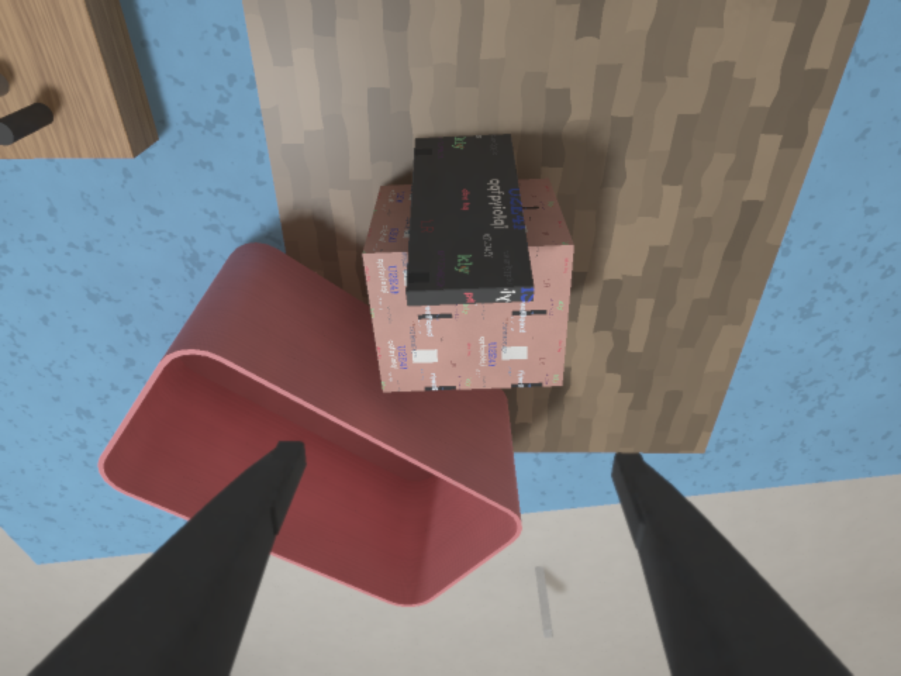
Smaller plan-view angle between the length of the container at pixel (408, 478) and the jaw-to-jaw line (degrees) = 37
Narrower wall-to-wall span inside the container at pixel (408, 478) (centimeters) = 13.9
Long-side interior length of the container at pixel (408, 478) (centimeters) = 25.6
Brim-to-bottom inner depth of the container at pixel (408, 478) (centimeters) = 12.6
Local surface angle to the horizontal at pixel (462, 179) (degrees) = 78
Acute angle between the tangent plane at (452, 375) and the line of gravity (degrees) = 90
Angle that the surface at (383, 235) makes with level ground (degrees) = 90
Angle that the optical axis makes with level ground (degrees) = 54
